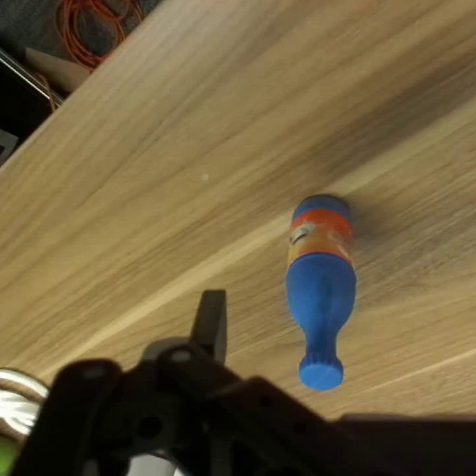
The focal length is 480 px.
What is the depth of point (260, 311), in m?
0.326
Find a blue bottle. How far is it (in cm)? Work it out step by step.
Position in the image: (320, 273)
Endpoints: (287, 295), (355, 290)
Apparent size = sqrt((355 - 287)^2 + (295 - 290)^2) = 68 px
True size: about 3.0 cm
Depth = focal length * true size / apparent size = 480 * 3.0 / 68 = 21.2 cm
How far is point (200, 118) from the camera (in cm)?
24.4
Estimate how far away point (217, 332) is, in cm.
12.9
